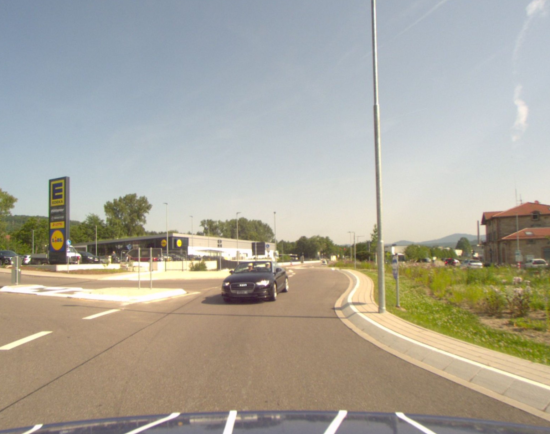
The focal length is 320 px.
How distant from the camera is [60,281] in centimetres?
1950

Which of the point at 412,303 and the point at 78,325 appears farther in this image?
the point at 412,303

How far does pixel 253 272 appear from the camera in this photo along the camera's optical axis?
12823 millimetres

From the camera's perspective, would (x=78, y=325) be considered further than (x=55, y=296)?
No

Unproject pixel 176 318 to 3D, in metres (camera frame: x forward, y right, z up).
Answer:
(8.63, -2.83, -2.86)

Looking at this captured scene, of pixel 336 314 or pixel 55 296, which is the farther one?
pixel 55 296

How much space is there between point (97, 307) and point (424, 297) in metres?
11.2

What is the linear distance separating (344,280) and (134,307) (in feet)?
39.5

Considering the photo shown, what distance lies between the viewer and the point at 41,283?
57.7ft

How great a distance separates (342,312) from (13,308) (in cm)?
1089

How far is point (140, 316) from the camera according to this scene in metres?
8.88

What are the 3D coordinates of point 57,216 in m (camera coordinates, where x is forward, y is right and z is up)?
(27.22, -19.86, 0.11)

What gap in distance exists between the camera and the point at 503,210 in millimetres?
60795

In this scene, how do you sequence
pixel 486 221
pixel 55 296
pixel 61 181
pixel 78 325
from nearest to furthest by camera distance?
pixel 78 325 < pixel 55 296 < pixel 61 181 < pixel 486 221

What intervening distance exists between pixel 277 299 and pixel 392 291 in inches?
183

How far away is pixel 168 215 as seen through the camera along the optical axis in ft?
142

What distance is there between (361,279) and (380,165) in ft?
37.2

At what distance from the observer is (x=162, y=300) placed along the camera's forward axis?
39.5 ft

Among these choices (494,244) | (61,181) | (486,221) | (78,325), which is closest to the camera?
(78,325)

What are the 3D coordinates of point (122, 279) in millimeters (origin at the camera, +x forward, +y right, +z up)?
(21517, -10968, -4403)

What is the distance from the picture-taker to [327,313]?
8475mm

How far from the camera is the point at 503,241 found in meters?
57.8

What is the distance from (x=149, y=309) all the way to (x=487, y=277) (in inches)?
517
